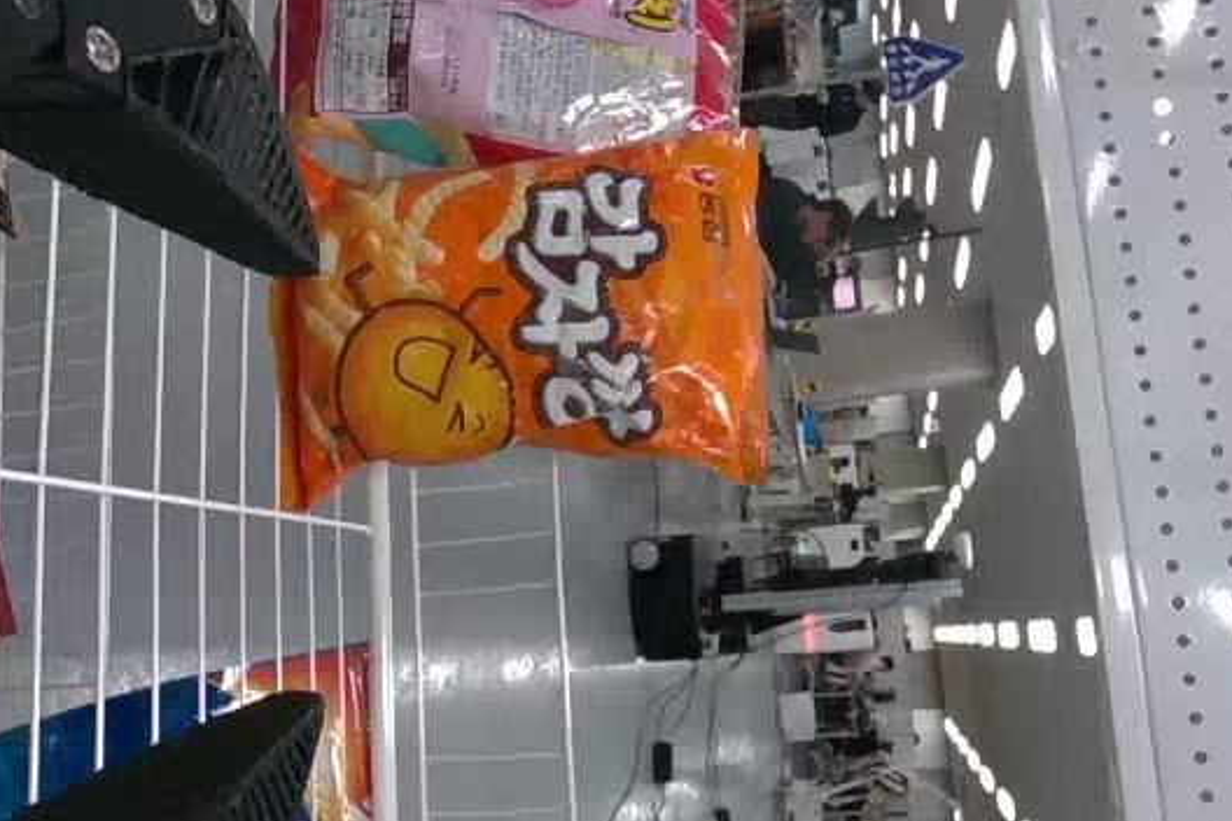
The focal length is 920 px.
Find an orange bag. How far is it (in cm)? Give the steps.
Position in the image: (568, 304)
Endpoints: (274, 332), (763, 305)
Apparent size = √((763 − 274)² + (332 − 305)²) = 490 px
Actual size ≈ 22.0 cm
Distance from the camera = focal length × actual size / apparent size = 920 × 22.0 / 490 = 41.3 cm
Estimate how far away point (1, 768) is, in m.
0.403
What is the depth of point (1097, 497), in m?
0.396
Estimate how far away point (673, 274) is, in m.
0.407
